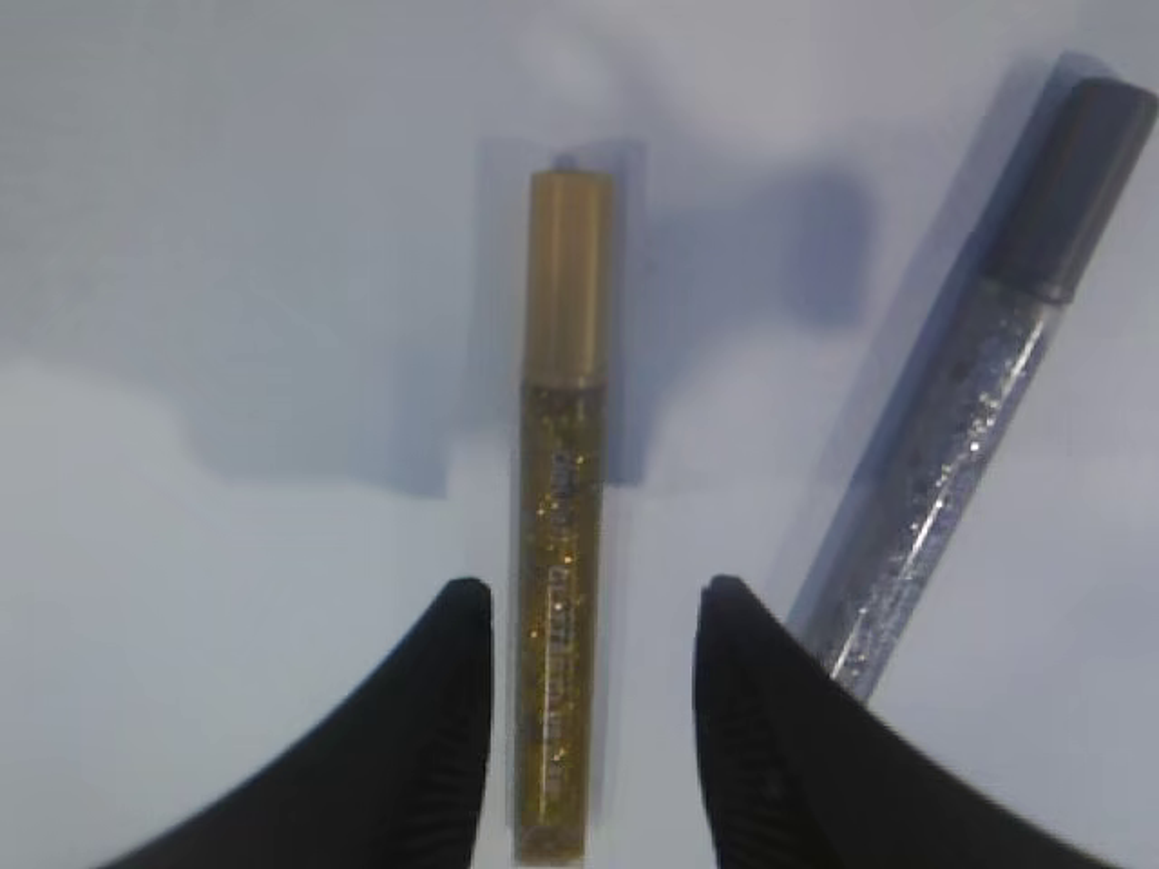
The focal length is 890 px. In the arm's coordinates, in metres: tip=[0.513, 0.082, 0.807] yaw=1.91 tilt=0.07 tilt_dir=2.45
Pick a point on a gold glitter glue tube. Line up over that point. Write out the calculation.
Gold glitter glue tube: at (562, 545)
Spot straight below the gripper: (585, 542)
Gap right in the image ≈ -0.004 m
Gap up in the image ≈ -0.001 m
Image right, in the arm's axes = (cos(yaw), sin(yaw)) = (cos(1.91), sin(1.91)) = (-0.333, 0.943)
Image up, in the arm's axes = (-sin(yaw), cos(yaw)) = (-0.943, -0.333)
Move = gap right * image right + gap up * image up = -0.004 * (-0.333, 0.943) + (-0.001) * (-0.943, -0.333) = (0.002, -0.003) m
Goal = tip + move = (0.513, 0.082) + (0.002, -0.003) = (0.515, 0.079) m
Distance to move = sqrt(0.002^2 + (-0.003)^2) = 0.004 m
Lined up before the move (within 0.02 m)? 0.004 < 0.02, so yes
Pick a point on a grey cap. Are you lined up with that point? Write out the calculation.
Grey cap: at (1072, 190)
Spot straight below the gripper: (585, 542)
Gap right in the image ≈ 0.074 m
Gap up in the image ≈ 0.056 m
Image right, in the arm's axes = (cos(yaw), sin(yaw)) = (cos(1.91), sin(1.91)) = (-0.333, 0.943)
Image up, in the arm's axes = (-sin(yaw), cos(yaw)) = (-0.943, -0.333)
Move = gap right * image right + gap up * image up = 0.074 * (-0.333, 0.943) + 0.056 * (-0.943, -0.333) = (-0.077, 0.051) m
Goal = tip + move = (0.513, 0.082) + (-0.077, 0.051) = (0.436, 0.133) m
Distance to move = sqrt((-0.077)^2 + 0.051^2) = 0.092 m
Lined up (within 0.02 m)? 0.092 >= 0.02, so no
